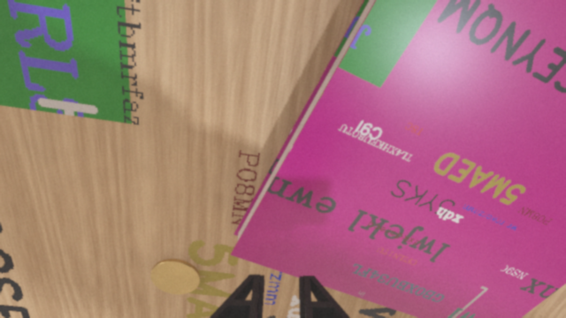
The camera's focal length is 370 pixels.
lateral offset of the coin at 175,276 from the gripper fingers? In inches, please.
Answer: 2.1in left, approximately.
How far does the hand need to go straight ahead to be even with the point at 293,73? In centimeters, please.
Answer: The point at 293,73 is 3.8cm ahead.
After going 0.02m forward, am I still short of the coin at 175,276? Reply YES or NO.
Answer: YES
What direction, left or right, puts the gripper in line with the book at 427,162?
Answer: Right, no doubt.
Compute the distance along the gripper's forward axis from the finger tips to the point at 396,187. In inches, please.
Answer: The point at 396,187: 1.0in.
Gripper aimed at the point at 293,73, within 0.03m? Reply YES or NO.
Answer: NO
